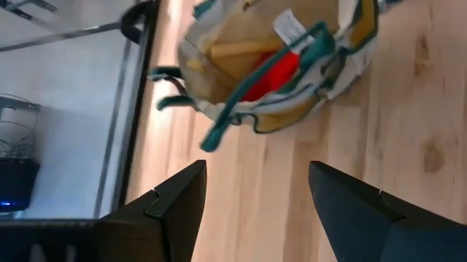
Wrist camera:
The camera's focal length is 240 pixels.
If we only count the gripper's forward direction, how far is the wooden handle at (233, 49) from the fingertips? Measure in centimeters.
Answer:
Roughly 17.9cm ahead of the tips.
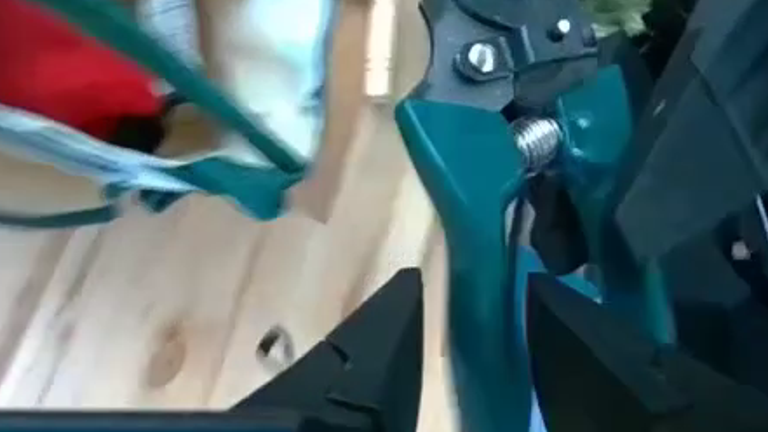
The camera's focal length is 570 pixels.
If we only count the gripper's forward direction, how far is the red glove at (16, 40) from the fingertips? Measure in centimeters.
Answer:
Roughly 8.8cm ahead of the tips.
